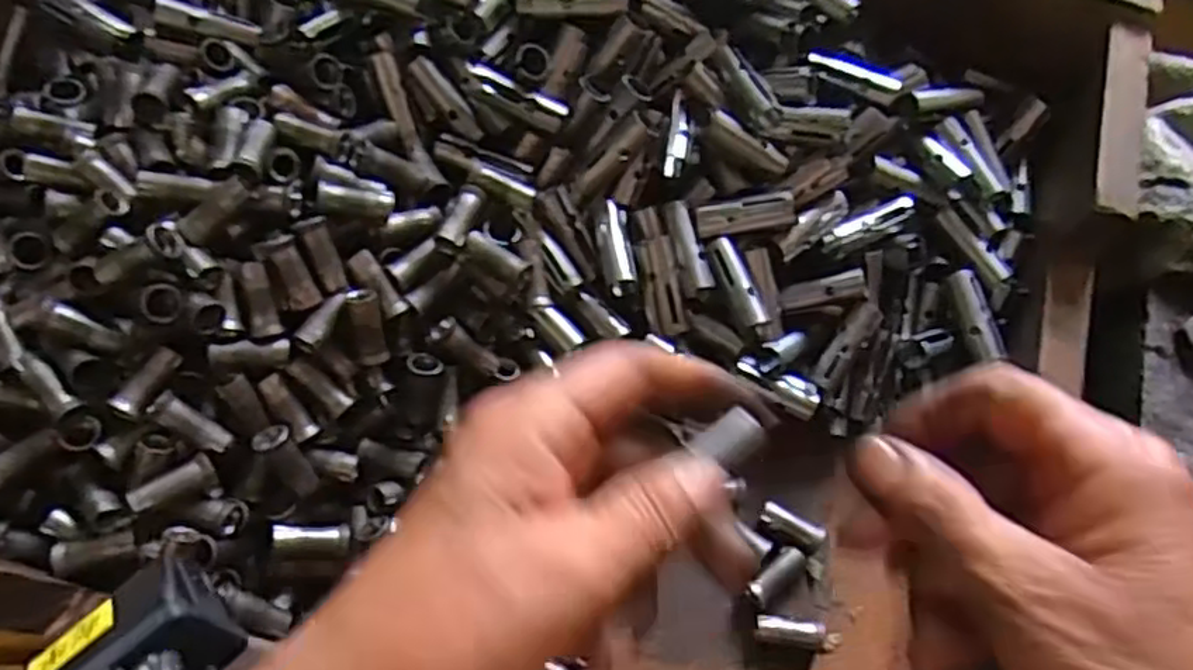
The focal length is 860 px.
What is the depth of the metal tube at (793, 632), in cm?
31.7
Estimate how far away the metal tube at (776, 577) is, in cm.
32.3
